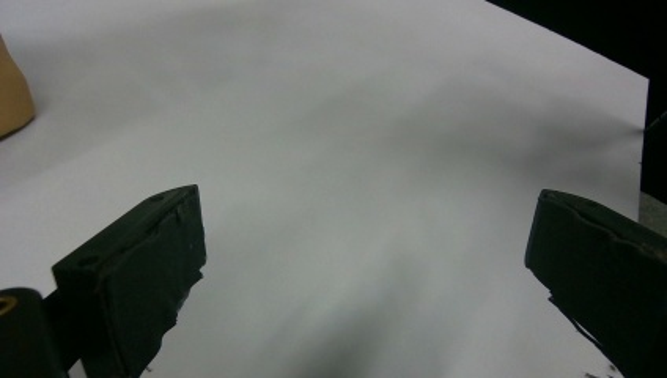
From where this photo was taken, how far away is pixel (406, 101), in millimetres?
I'd say 261 millimetres.
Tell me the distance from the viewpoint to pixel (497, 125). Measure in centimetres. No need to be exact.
27 centimetres.
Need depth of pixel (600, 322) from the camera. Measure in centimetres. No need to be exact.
7 centimetres.
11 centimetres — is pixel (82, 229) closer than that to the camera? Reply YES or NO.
NO
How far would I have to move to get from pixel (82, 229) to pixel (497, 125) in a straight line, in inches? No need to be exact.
I'd say 11 inches.
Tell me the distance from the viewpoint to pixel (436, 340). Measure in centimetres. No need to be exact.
14 centimetres.
